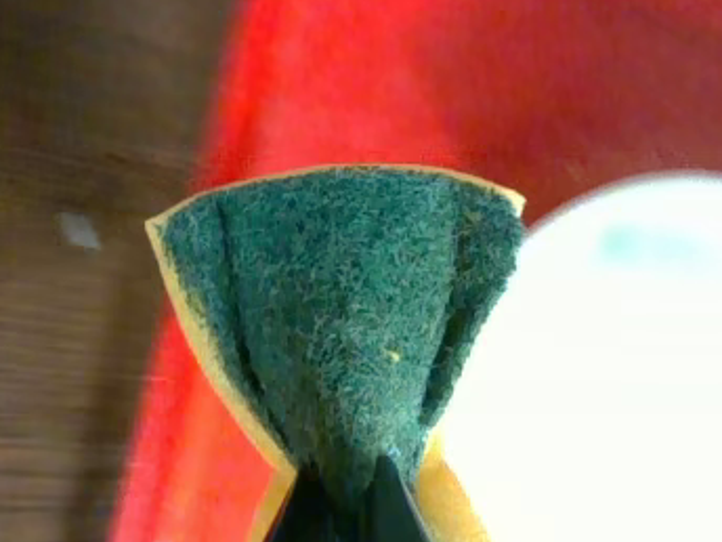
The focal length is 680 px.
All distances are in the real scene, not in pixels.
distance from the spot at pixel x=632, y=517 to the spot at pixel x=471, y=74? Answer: About 0.158 metres.
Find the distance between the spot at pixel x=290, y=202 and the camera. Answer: About 0.100 metres.
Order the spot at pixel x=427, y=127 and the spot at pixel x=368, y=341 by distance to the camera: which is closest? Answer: Going with the spot at pixel x=368, y=341.
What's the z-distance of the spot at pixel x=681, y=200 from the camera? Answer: It's roughly 0.223 metres from the lens.
